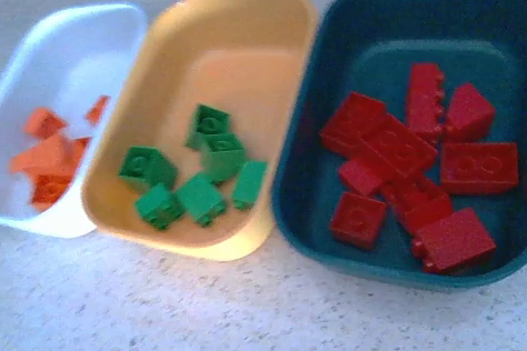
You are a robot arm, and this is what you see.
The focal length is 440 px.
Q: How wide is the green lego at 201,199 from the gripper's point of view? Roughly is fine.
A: Approximately 3 cm
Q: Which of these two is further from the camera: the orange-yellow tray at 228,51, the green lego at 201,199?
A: The orange-yellow tray
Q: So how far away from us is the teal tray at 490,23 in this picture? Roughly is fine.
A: Approximately 34 cm
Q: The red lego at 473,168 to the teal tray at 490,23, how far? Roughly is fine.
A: Approximately 13 cm
